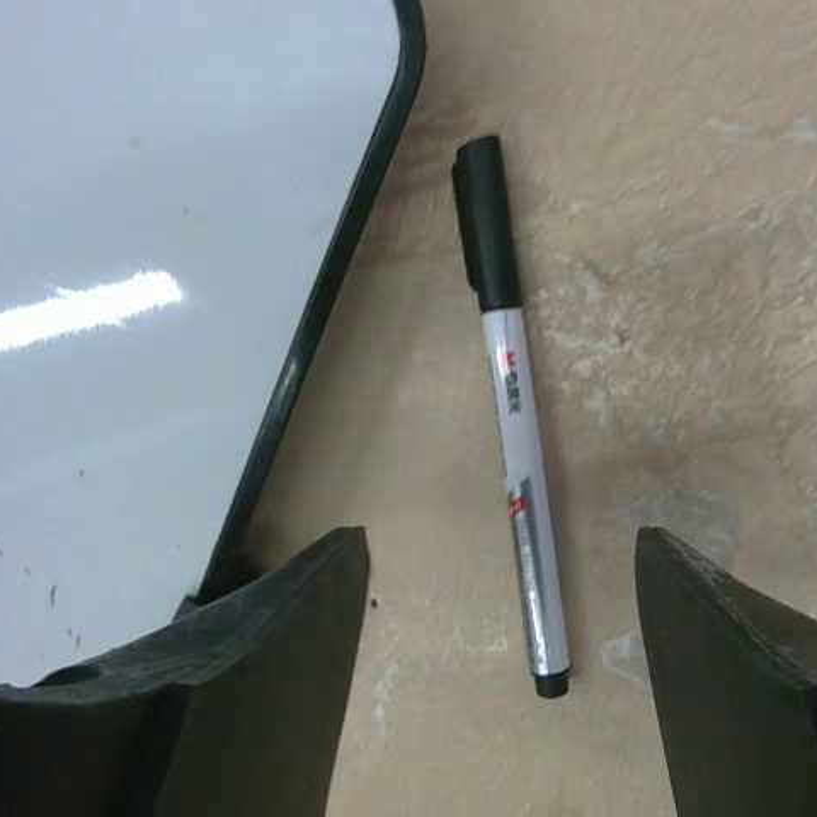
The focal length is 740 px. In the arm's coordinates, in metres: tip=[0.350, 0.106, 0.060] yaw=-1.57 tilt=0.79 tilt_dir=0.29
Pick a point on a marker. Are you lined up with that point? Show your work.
Marker: at (480, 188)
Spot straight below the gripper: (541, 514)
Gap right in the image ≈ -0.014 m
Gap up in the image ≈ 0.080 m
Image right, in the arm's axes = (cos(yaw), sin(yaw)) = (cos(-1.57), sin(-1.57)) = (0.001, -1.000)
Image up, in the arm's axes = (-sin(yaw), cos(yaw)) = (1.000, 0.001)
Move = gap right · image right + gap up · image up = -0.014 · (0.001, -1.000) + 0.080 · (1.000, 0.001) = (0.080, 0.014) m
New position = tip + move = (0.350, 0.106) + (0.080, 0.014) = (0.430, 0.120) m
Distance to move = √(0.080² + 0.014²) = 0.081 m
Lined up (within 0.02 m)? 0.081 ≥ 0.02, so no
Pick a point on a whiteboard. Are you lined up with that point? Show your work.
Whiteboard: at (75, 174)
Spot straight below the gripper: (541, 514)
Gap right in the image ≈ -0.084 m
Gap up in the image ≈ 0.075 m
Image right, in the arm's axes = (cos(yaw), sin(yaw)) = (cos(-1.57), sin(-1.57)) = (0.001, -1.000)
Image up, in the arm's axes = (-sin(yaw), cos(yaw)) = (1.000, 0.001)
Move = gap right · image right + gap up · image up = -0.084 · (0.001, -1.000) + 0.075 · (1.000, 0.001) = (0.075, 0.084) m
New position = tip + move = (0.350, 0.106) + (0.075, 0.084) = (0.425, 0.190) m
Distance to move = √(0.075² + 0.084²) = 0.113 m
Lined up (within 0.02 m)? 0.113 ≥ 0.02, so no
